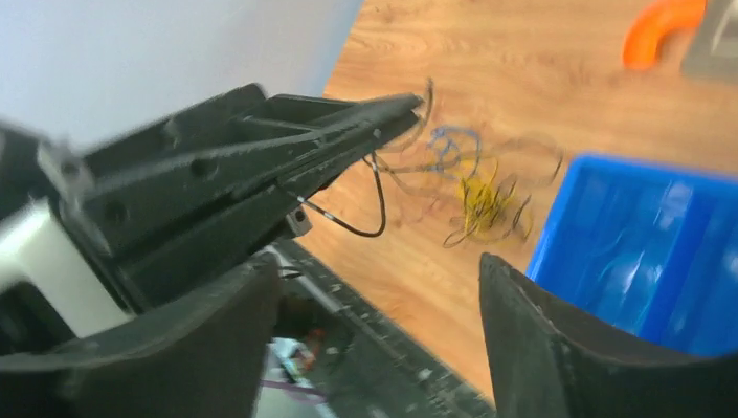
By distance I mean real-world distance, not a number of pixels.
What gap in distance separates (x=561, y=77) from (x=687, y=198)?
0.22 metres

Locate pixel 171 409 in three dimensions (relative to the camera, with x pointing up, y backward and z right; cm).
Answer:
(-3.7, -8.3, -3.6)

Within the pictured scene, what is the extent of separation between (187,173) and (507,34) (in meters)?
0.53

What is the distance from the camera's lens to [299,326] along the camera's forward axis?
663 mm

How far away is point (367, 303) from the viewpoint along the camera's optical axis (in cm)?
63.5

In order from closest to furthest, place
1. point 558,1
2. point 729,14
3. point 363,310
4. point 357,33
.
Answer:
point 729,14
point 558,1
point 363,310
point 357,33

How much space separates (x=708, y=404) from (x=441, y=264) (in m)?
0.52

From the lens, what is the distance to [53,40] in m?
0.67

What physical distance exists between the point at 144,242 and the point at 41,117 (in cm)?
68.8

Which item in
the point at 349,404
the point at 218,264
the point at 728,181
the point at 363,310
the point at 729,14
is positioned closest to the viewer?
the point at 218,264

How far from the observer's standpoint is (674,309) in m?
0.35

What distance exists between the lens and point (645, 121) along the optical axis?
1.382 feet

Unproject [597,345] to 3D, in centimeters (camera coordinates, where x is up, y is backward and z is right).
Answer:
(-2.2, -7.0, 3.7)

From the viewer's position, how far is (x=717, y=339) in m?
0.33

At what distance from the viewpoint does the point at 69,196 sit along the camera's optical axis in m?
0.16

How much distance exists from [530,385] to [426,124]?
57.9 centimetres

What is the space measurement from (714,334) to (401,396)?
0.34 m

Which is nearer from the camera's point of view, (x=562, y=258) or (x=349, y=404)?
(x=562, y=258)

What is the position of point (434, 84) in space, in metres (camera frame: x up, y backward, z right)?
(0.184, -0.659, 0.098)

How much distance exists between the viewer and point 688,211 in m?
0.32

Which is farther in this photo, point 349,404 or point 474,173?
point 349,404

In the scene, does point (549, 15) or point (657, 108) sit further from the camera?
point (549, 15)

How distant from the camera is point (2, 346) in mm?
136
